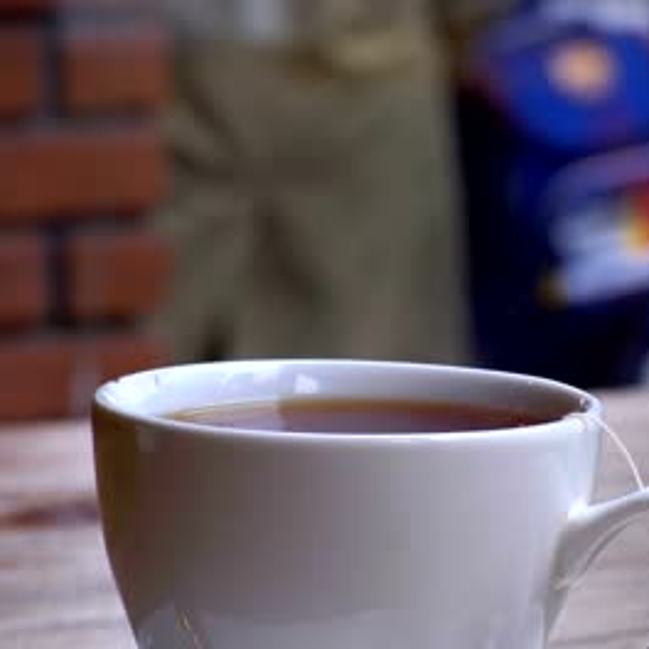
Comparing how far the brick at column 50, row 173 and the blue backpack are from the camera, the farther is the blue backpack.
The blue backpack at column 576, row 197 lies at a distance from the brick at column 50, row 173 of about 0.80 m.
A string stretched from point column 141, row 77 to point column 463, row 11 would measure 0.73 m.
